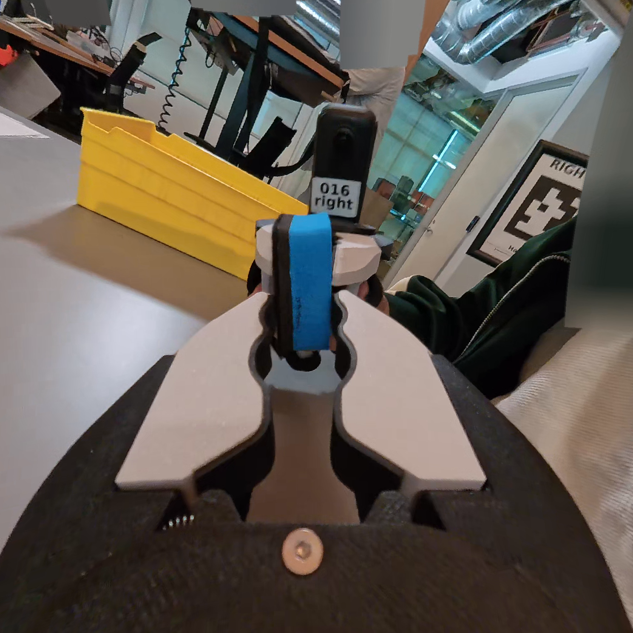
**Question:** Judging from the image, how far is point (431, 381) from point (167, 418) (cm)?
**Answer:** 6.2

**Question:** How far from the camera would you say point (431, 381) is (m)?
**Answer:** 0.085

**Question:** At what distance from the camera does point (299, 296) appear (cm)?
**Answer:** 13.1

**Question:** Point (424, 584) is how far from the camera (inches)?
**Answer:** 1.8

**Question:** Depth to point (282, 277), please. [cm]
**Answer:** 13.0

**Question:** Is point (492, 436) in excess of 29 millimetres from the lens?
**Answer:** Yep.

